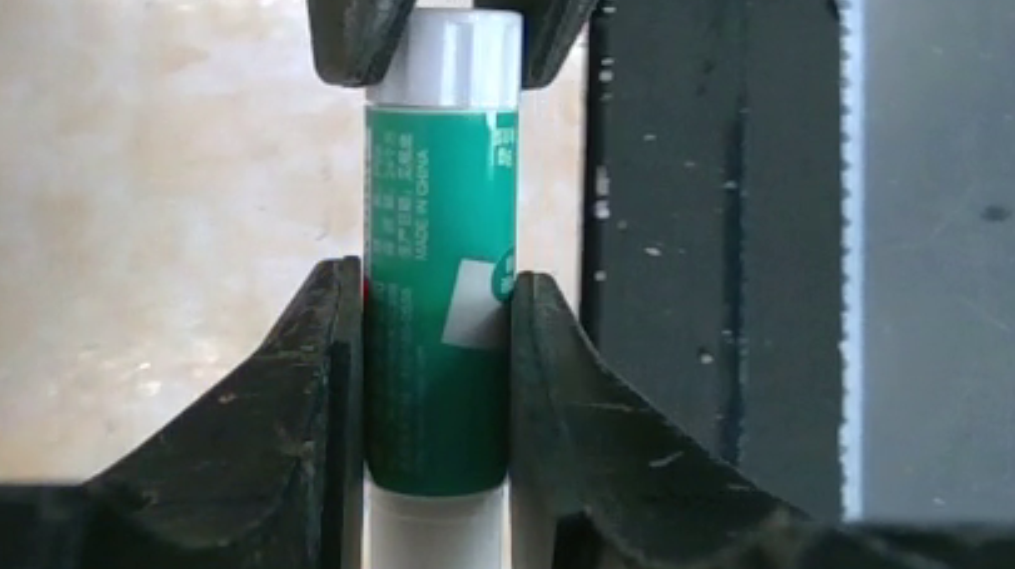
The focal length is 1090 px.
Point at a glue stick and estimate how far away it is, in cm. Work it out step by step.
Pixel: (439, 312)
Edges: (363, 302), (506, 304)
Size in pixels = sqrt((506 - 363)**2 + (304 - 302)**2) = 143 px
Physical size ~ 1.8 cm
Distance = focal length * physical size / size in pixels = 1090 * 1.8 / 143 = 13.7 cm
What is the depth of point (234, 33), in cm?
31.0
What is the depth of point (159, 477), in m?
0.078
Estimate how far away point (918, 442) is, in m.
0.432
